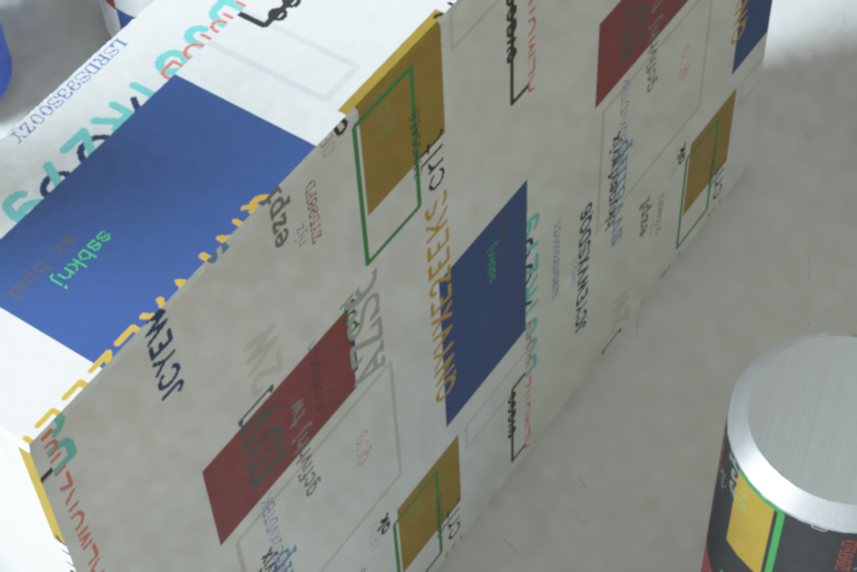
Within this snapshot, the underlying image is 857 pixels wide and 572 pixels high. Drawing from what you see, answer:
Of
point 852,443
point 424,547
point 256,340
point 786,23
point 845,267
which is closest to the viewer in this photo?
point 256,340

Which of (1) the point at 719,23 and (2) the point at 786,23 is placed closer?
(1) the point at 719,23

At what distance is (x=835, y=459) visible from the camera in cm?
39.7

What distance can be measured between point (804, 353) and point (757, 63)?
18.8 cm

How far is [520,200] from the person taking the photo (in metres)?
0.46

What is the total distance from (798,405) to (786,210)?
21.8 centimetres

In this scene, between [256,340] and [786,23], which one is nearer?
[256,340]

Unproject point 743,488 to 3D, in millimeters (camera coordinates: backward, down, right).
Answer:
(-405, 45, 70)

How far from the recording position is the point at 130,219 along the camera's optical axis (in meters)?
0.34

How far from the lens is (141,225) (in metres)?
0.34

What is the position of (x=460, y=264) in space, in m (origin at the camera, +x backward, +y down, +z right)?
(-0.444, -0.005, 0.008)

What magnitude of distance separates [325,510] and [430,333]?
5.0cm

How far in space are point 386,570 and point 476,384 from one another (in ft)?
0.19

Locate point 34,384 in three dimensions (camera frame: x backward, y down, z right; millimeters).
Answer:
(-323, 18, -70)

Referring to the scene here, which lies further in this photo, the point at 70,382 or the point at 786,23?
the point at 786,23

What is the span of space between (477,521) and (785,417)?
160 millimetres

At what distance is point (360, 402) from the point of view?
0.43 m

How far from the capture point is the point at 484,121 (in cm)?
41.7

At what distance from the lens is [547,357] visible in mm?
534

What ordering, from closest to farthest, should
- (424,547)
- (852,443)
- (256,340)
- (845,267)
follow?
(256,340), (852,443), (424,547), (845,267)

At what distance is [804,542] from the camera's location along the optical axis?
0.40 metres

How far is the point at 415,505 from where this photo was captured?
0.49 metres
